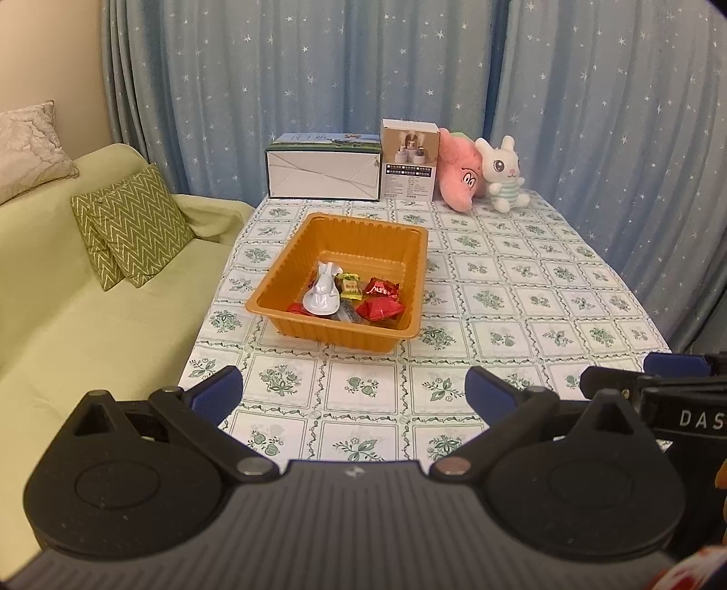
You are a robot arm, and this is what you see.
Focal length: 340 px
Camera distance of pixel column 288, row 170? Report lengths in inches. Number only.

29.8

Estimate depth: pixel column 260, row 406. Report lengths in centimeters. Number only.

36.8

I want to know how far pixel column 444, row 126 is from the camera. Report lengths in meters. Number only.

0.909

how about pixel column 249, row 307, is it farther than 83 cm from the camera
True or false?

false

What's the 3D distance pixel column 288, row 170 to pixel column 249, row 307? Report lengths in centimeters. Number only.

46.3

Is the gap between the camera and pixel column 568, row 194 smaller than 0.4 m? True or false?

false

